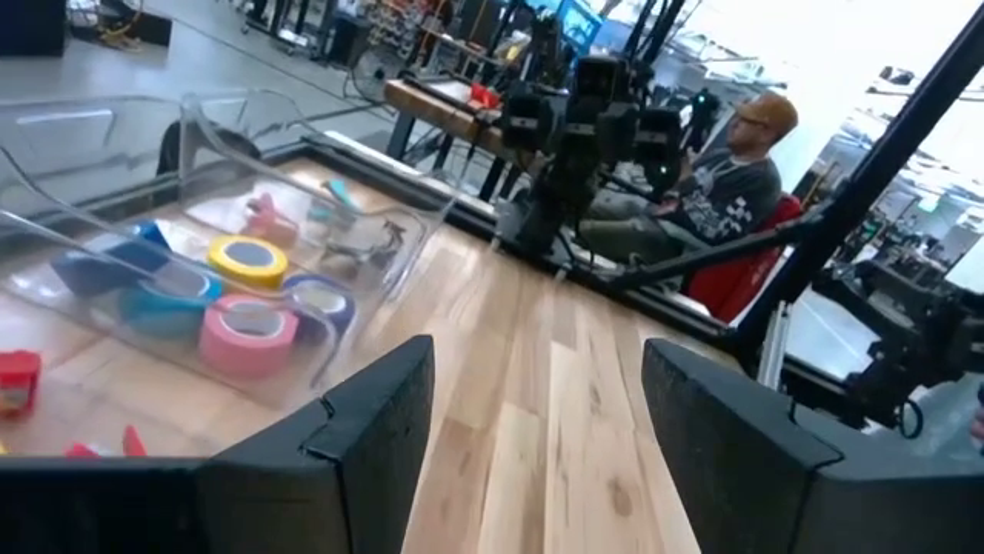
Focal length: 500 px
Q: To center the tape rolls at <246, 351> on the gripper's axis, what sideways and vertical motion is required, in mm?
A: 177 left, 101 down
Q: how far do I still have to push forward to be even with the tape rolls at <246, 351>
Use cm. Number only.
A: 19.7
